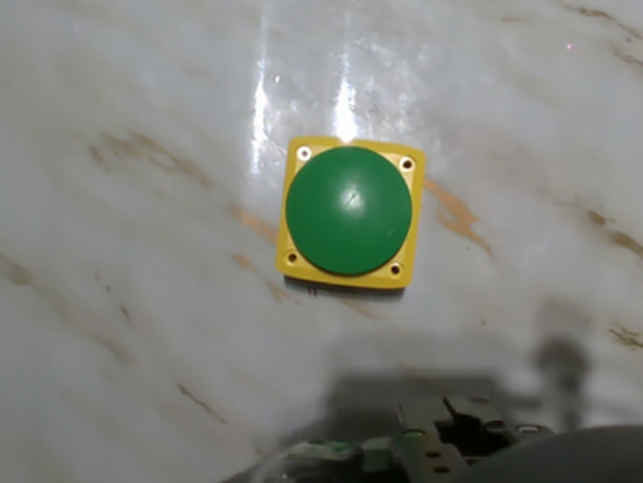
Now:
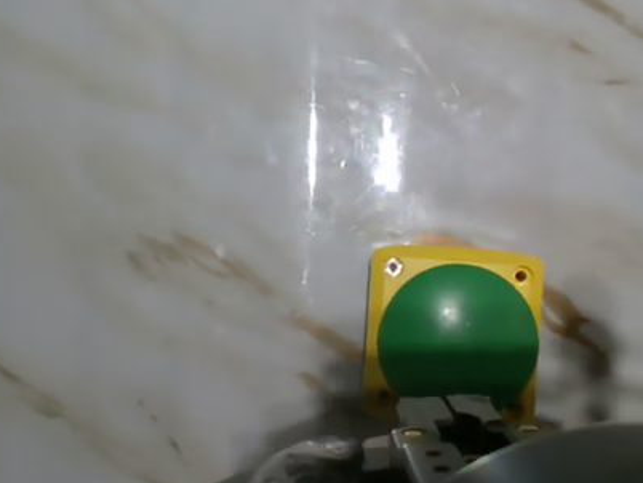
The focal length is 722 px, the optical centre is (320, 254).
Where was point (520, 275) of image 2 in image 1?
[407, 164]
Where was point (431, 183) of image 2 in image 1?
[351, 98]
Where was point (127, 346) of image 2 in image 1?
[87, 226]
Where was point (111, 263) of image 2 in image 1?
[76, 154]
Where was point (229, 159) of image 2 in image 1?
[180, 70]
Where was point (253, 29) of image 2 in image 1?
out of view
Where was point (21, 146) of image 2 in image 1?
[2, 50]
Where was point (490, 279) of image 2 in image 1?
[378, 161]
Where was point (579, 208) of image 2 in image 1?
[475, 125]
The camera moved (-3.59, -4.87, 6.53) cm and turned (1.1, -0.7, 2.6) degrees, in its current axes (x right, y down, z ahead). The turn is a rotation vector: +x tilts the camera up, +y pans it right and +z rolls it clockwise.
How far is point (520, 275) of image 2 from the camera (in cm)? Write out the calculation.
Match in image 1: (407, 164)
Lens distortion: small
With the camera's turn undone = (407, 164) rotated by (-1.1, 0.7, -2.6) degrees = (412, 174)
Disparity in x = 412 - 520 = -108 px
Pixels from centre = 412 - 320 = 92 px
Depth = (focal length * move right - pixels from centre * move ahead) / disparity = (722 * (-3.59) - 92 * 6.53) / (-108) = (-2591.98 - 600.76) / (-108) = -3192.74 / (-108) = 29.6 cm
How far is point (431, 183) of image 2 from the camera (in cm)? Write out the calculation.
Match in image 1: (351, 98)
Lens distortion: small
With the camera's turn undone = (351, 98) rotated by (-1.1, 0.7, -2.6) degrees = (353, 111)
Disparity in x = 353 - 431 = -78 px
Pixels from centre = 353 - 320 = 33 px
Depth = (focal length * move right - pixels from centre * move ahead) / disparity = (722 * (-3.59) - 33 * 6.53) / (-78) = (-2591.98 - 215.49) / (-78) = -2807.47 / (-78) = 36.0 cm
